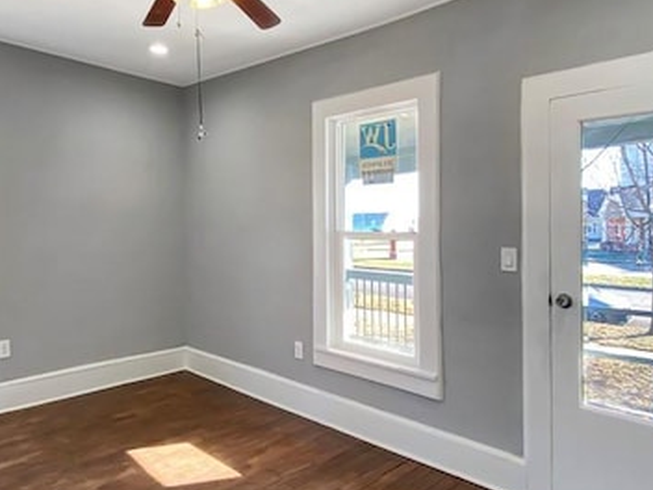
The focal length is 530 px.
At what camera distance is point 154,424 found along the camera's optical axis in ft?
11.3

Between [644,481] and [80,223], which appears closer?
[644,481]

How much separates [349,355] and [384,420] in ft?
1.49

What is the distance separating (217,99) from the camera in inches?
170

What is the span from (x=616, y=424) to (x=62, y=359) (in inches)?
140

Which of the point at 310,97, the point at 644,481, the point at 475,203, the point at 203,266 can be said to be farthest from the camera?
the point at 203,266

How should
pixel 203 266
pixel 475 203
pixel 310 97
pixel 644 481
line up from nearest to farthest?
pixel 644 481, pixel 475 203, pixel 310 97, pixel 203 266

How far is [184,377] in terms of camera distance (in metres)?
4.44

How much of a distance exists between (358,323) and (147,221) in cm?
207

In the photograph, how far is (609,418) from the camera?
2.50m

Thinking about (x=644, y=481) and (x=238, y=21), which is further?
(x=238, y=21)

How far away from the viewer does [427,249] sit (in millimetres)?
3125

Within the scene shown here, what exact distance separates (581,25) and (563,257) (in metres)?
1.07

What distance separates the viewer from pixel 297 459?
3060mm

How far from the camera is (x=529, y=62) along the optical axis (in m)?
2.73

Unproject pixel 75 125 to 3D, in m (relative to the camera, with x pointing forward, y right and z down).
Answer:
(3.88, -1.97, -0.93)

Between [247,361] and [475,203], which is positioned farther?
[247,361]

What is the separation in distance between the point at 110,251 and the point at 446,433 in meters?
2.86

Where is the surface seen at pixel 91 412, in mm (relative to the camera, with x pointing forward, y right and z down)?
(3572, -1689, 1200)

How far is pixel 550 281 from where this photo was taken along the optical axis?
265cm

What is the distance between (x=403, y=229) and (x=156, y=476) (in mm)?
2022

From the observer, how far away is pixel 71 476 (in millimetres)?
2695

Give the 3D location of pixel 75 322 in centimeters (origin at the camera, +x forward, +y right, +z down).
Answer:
(391, -199, 60)
